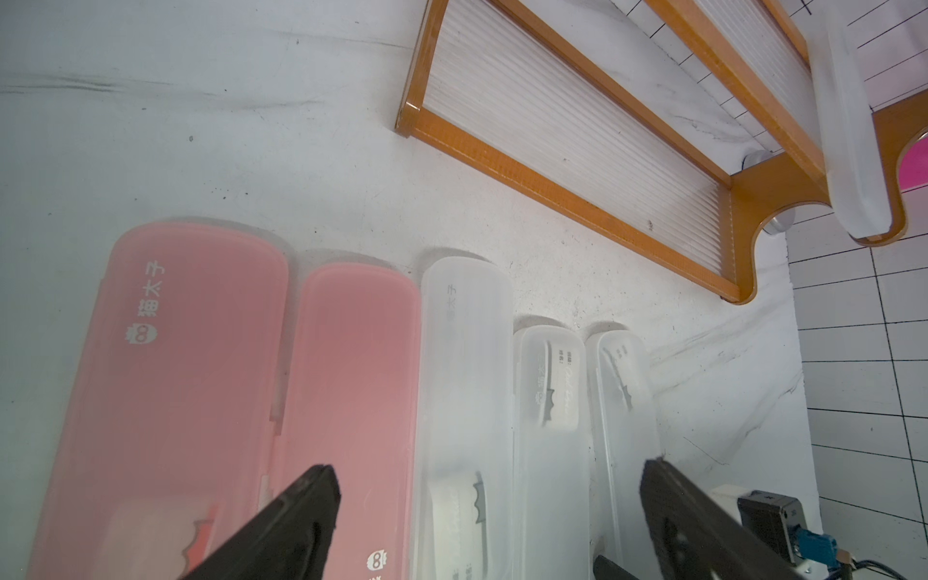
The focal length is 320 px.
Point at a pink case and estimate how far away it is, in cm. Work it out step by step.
Position in the image: (353, 389)
Edge pixels: (283, 418), (414, 425)
Size in the image = √((414 - 283)² + (425 - 418)²) = 131 px
Physical size ≈ 7.7 cm
Depth = focal length · physical size / size in the image = 320 · 7.7 / 131 = 18.8 cm
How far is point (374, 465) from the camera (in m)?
0.198
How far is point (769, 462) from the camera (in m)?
0.471
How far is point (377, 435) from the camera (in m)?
0.202
